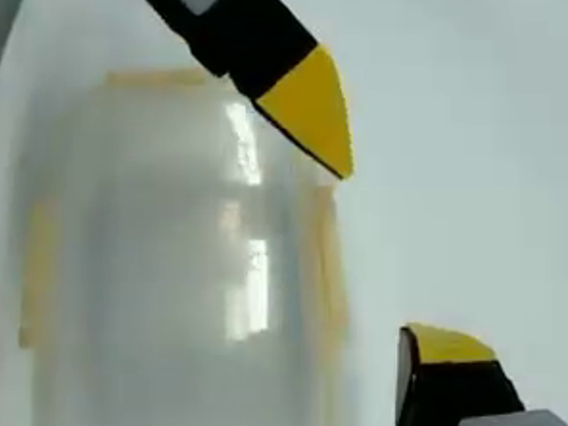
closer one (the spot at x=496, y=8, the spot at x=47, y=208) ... The spot at x=47, y=208
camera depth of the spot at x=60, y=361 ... 7 in
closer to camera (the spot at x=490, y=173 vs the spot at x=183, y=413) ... The spot at x=183, y=413
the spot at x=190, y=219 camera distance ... 9 in
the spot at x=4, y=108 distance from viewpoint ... 9 in
